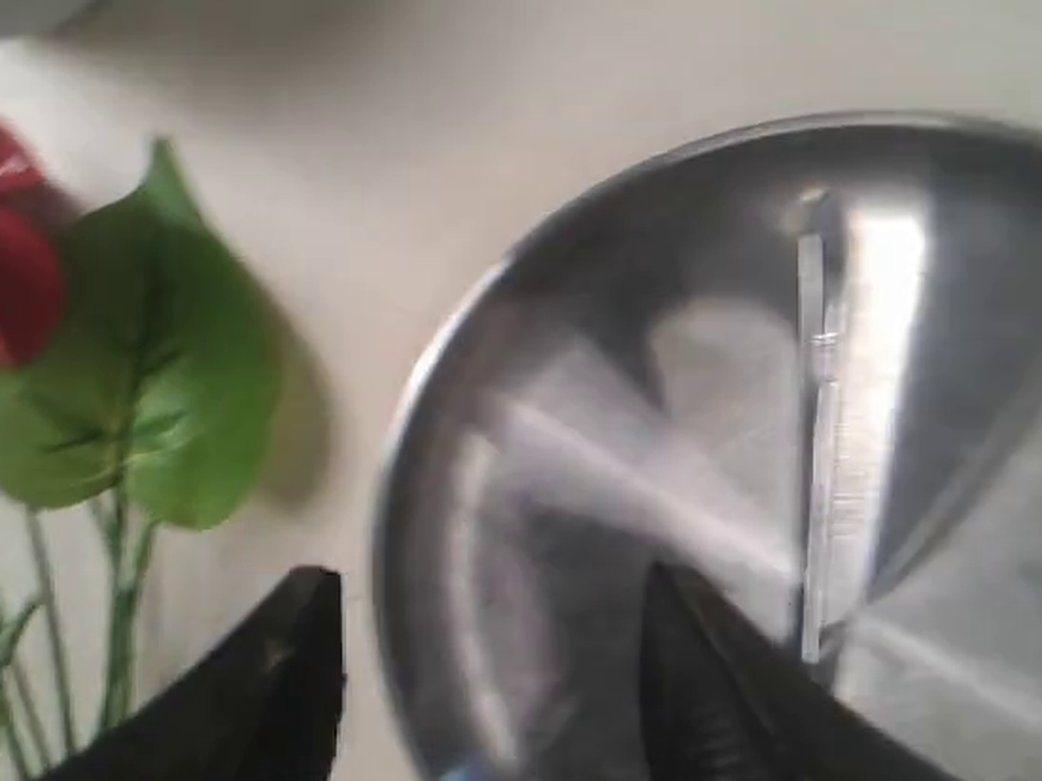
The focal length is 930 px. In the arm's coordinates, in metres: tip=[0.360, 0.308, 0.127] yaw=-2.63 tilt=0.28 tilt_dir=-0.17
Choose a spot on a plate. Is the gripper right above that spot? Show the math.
Plate: at (611, 415)
Going straight down, the gripper lands at: (596, 422)
Error right in the image ≈ 0.005 m
Error up in the image ≈ 0.002 m
Image right, in the arm's axes = (cos(yaw), sin(yaw)) = (cos(-2.63), sin(-2.63)) = (-0.872, -0.490)
Image up, in the arm's axes = (-sin(yaw), cos(yaw)) = (0.490, -0.872)
Move = error right · image right + error up · image up = 0.005 · (-0.872, -0.490) + 0.002 · (0.490, -0.872) = (-0.003, -0.004) m
Goal = tip + move = (0.360, 0.308) + (-0.003, -0.004) = (0.357, 0.304) m
Length of the move = √((-0.003)² + (-0.004)²) = 0.005 m
Lined up (within 0.02 m)? 0.005 < 0.02, so yes
